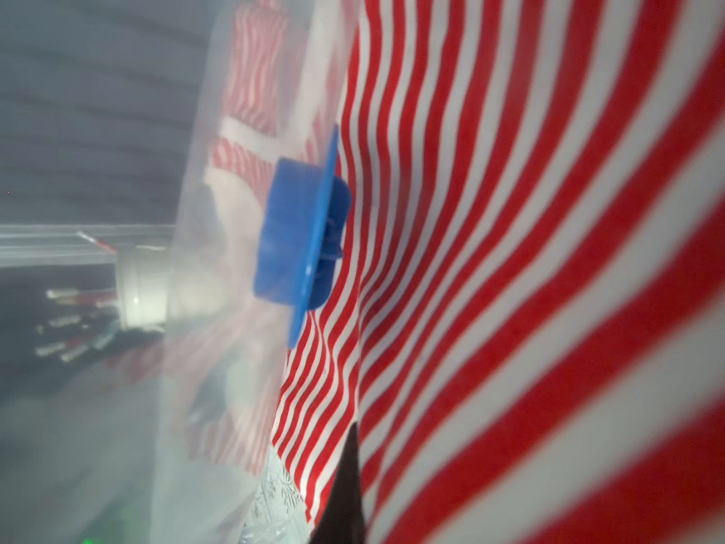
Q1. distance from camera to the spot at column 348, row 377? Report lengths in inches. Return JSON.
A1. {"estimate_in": 5.1}

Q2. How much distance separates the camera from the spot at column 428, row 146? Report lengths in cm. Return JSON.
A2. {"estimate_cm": 10.2}

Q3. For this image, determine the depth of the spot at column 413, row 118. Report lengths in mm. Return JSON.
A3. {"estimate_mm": 107}

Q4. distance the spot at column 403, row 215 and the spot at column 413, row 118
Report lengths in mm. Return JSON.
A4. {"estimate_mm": 32}

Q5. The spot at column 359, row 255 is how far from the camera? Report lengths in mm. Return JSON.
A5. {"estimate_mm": 134}

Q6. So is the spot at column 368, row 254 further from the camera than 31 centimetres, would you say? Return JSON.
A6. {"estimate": false}

